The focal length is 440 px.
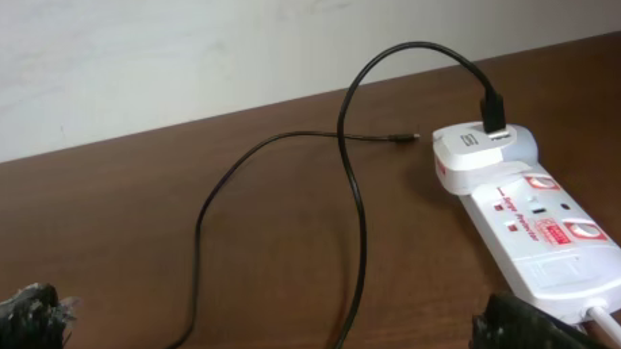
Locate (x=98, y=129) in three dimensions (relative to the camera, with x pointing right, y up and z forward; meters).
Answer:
(-0.316, 0.067, 0.625)

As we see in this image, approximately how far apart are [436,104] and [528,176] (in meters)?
0.21

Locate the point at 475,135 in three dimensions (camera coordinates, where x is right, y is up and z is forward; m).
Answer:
(0.127, 0.030, 0.351)

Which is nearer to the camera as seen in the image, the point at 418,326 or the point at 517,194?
the point at 418,326

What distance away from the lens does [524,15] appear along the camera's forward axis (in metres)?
0.59

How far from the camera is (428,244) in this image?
13.77 inches

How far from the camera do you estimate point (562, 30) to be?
0.60 metres

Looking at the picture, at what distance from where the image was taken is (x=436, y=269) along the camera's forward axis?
327mm

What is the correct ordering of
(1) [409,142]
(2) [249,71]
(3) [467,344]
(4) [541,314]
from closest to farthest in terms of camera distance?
(4) [541,314], (3) [467,344], (1) [409,142], (2) [249,71]

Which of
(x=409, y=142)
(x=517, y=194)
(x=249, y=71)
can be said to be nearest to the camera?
(x=517, y=194)

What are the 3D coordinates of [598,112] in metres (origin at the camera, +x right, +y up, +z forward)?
(0.286, 0.062, 0.457)

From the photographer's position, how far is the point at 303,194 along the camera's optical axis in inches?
17.06

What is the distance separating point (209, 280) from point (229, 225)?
6.9cm

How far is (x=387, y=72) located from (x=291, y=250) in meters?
0.35

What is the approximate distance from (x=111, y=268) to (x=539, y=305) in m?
0.34

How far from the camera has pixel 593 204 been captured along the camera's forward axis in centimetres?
35.1

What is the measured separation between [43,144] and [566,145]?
0.67 meters

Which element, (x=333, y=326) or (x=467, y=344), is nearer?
(x=467, y=344)

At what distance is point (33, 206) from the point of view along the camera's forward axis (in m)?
0.51

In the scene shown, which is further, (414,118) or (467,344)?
(414,118)

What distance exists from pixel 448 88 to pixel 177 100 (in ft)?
1.20

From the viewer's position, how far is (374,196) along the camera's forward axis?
1.344ft

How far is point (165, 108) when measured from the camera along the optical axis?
0.62 m
